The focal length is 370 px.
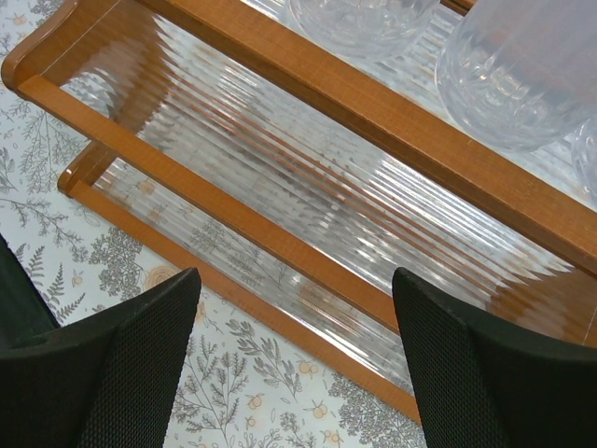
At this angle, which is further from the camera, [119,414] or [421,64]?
[421,64]

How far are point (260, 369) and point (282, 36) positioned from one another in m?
0.333

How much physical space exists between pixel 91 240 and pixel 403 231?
364 mm

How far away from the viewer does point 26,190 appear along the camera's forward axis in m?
0.415

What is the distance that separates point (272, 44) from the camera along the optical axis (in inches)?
6.00

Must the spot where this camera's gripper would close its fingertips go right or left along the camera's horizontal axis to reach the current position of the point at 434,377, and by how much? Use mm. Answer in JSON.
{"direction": "right", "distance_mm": 40}

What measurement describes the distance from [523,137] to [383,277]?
294 millimetres

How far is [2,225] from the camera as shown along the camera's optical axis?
0.402 m

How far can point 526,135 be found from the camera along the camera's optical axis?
0.151 metres

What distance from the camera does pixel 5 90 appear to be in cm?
44.6

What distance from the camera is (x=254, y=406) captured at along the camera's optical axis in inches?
14.99

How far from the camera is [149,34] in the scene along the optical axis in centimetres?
36.6

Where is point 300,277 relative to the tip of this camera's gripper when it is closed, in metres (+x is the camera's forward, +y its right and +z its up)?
(0.271, 0.004, -0.038)

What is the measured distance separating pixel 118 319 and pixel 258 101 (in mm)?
431

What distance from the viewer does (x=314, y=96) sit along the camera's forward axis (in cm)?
15.3

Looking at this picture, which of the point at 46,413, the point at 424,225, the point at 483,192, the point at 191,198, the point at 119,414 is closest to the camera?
the point at 46,413

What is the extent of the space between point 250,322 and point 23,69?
0.987ft

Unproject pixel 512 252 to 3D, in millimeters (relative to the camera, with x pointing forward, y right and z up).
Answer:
(458, 269, -31)

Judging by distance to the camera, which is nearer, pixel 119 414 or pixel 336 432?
pixel 119 414

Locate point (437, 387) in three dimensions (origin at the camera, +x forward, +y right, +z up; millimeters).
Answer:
(100, 38, -44)

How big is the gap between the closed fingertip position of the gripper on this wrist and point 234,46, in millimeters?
99

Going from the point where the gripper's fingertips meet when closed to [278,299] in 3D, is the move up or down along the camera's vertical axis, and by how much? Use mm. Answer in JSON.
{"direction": "down", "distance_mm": 61}

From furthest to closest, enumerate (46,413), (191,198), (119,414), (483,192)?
(191,198), (483,192), (119,414), (46,413)

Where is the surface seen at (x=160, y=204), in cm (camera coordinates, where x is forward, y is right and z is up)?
(42.7, -16.1, 2.7)

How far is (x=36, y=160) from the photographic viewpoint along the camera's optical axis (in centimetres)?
42.7

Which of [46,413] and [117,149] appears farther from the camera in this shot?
[117,149]
